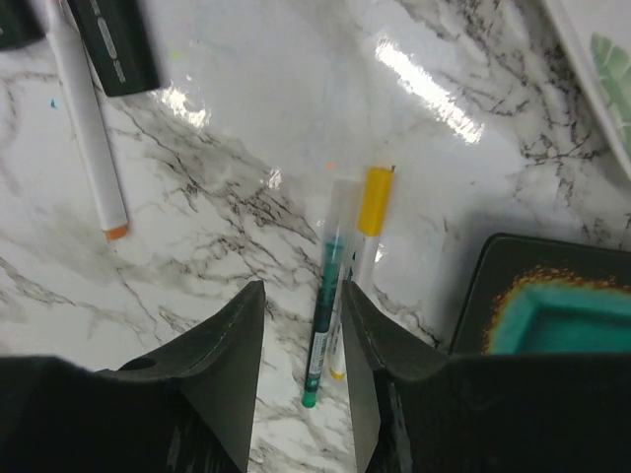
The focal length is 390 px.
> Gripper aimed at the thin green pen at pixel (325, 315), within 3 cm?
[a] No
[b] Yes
a
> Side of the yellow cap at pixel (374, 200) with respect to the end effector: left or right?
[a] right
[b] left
a
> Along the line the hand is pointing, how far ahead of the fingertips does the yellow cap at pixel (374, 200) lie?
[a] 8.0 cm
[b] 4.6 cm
b
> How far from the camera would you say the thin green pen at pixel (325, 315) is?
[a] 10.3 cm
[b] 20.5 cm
b
